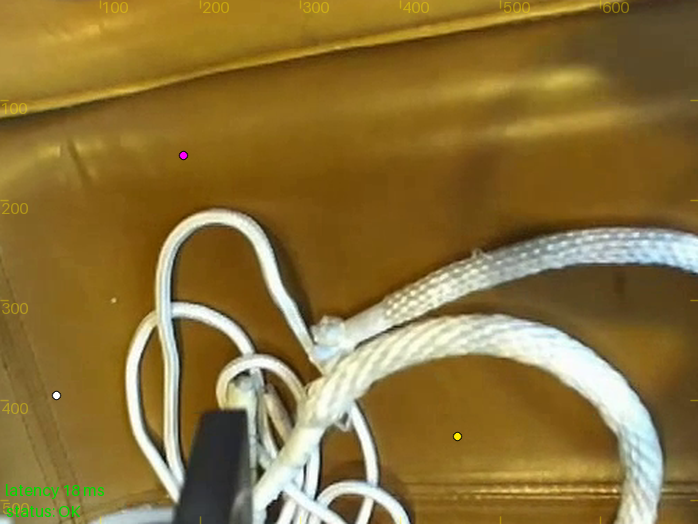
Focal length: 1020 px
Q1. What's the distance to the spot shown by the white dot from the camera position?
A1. I'd say 492 millimetres.

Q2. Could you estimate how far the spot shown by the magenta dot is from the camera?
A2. Roughly 437 millimetres.

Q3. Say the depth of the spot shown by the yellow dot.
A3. 462 millimetres.

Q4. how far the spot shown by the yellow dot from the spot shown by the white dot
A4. The distance is about 194 millimetres.

